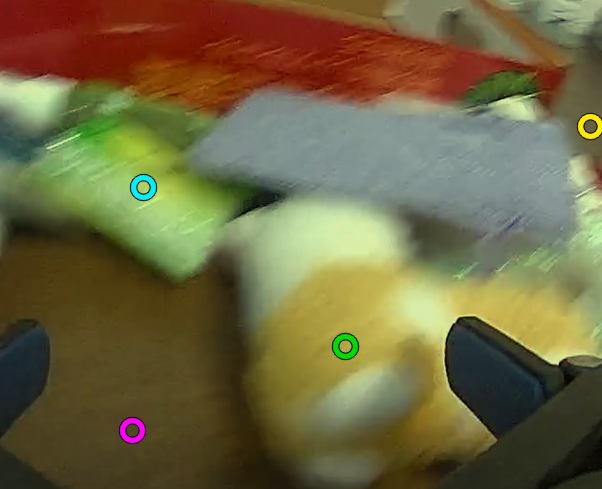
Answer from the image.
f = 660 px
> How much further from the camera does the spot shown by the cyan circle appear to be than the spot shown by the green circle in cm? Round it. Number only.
5
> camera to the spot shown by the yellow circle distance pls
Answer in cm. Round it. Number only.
51
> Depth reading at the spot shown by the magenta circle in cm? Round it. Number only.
18
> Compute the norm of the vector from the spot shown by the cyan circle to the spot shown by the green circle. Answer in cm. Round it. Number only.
9
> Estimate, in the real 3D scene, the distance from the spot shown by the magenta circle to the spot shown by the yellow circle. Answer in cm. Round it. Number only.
47
